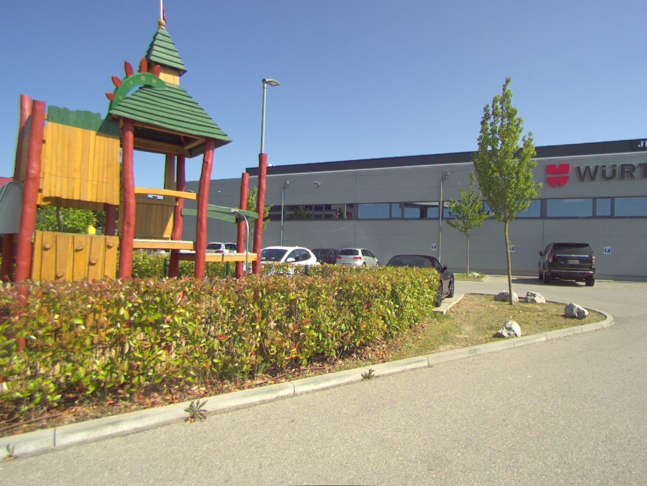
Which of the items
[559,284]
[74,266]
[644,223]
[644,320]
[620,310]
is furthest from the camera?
[644,223]

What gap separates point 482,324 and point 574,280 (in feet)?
45.9

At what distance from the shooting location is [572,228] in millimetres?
22655

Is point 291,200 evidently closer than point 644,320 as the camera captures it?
No

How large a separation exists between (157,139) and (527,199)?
925 cm

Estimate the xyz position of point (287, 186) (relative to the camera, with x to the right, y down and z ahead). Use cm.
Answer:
(-275, -414, 3088)

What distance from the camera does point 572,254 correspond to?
17.4 meters

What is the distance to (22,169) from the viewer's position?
5.45 m

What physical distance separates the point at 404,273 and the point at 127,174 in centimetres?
461

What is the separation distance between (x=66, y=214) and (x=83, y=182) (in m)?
4.85

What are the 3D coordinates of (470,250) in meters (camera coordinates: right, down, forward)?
(9.35, 0.48, 24.99)

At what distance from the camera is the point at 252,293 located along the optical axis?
13.6 ft

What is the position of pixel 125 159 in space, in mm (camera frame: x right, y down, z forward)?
(-2987, -1206, 6111)

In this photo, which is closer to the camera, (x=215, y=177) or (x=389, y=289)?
(x=389, y=289)

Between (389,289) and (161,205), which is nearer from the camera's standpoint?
(389,289)

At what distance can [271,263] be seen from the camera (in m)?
10.6

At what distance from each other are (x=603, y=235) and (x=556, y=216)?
102 inches

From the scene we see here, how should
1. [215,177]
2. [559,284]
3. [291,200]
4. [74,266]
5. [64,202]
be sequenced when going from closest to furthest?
[74,266]
[64,202]
[559,284]
[291,200]
[215,177]

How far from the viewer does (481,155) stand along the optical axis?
1112 centimetres

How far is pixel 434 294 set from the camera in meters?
10.3

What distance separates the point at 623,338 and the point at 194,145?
8510 millimetres

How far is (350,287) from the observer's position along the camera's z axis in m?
4.92

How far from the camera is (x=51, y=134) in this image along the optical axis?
567cm
